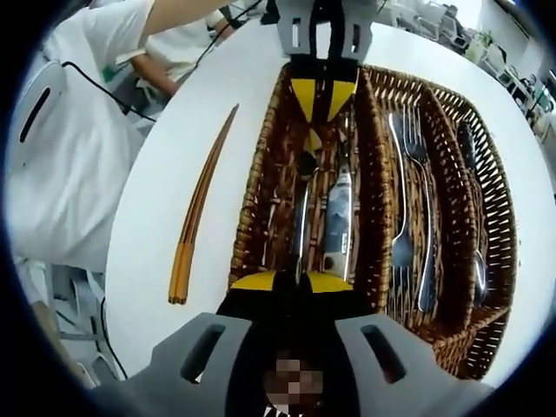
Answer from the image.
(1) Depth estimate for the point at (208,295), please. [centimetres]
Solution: 13.6 centimetres
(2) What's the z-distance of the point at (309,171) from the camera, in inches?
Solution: 6.1 inches
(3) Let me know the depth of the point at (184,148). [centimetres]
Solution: 19.8 centimetres
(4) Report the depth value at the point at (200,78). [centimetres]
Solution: 26.3 centimetres
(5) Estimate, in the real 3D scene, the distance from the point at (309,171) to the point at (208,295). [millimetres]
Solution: 143 millimetres
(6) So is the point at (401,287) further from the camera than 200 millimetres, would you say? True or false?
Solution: False
